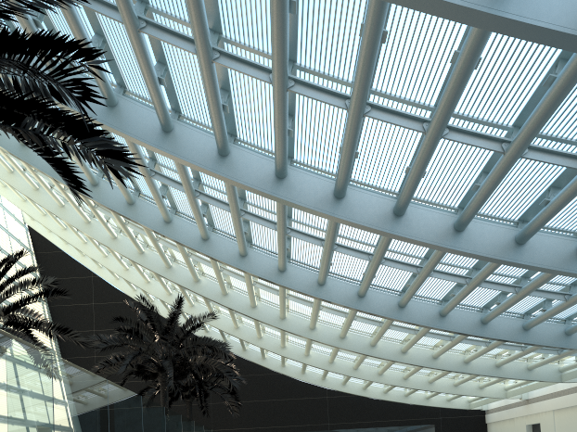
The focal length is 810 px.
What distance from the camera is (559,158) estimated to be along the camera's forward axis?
9.90m

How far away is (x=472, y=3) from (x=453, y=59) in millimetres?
1715

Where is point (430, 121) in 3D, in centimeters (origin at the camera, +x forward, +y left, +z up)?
(970, -162, 104)

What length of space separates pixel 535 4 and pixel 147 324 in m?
20.7

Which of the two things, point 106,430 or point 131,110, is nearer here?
point 106,430

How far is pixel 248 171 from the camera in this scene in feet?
42.5

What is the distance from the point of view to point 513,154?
975 cm

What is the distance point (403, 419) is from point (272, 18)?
98.2 ft

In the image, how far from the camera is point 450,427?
35.8m

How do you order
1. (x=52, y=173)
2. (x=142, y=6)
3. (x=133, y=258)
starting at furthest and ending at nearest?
(x=133, y=258)
(x=52, y=173)
(x=142, y=6)

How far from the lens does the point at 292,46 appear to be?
9.89 m

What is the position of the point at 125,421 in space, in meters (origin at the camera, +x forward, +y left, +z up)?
(12.62, 2.62, -3.25)

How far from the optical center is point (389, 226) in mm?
12702

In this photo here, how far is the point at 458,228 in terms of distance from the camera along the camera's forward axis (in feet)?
41.2

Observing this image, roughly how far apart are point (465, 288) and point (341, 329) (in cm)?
966

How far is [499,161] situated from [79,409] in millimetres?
5975

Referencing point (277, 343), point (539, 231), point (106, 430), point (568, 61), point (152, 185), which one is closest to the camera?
point (568, 61)

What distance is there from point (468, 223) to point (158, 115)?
490cm

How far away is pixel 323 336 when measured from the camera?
79.9ft

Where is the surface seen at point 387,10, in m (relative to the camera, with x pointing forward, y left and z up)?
(7.97, -0.90, 1.82)

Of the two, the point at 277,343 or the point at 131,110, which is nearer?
the point at 131,110

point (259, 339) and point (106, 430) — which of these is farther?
point (259, 339)

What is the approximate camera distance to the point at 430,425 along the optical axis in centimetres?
3459
